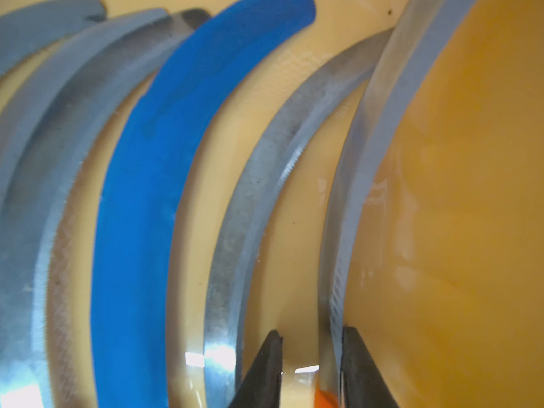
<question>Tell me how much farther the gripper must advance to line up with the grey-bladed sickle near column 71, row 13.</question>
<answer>2.8 centimeters</answer>
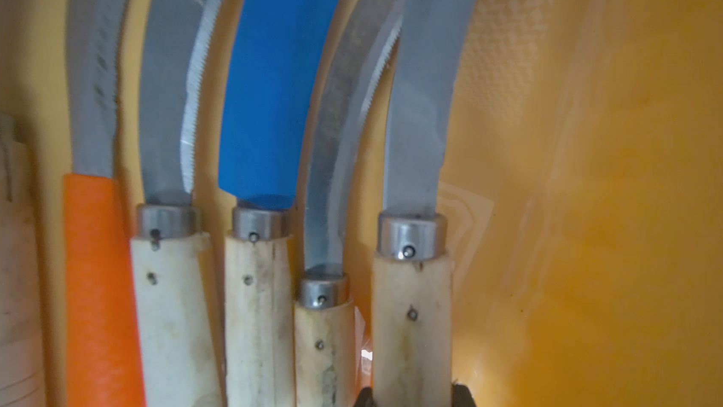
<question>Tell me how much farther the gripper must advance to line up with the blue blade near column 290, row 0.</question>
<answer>3.3 centimeters</answer>
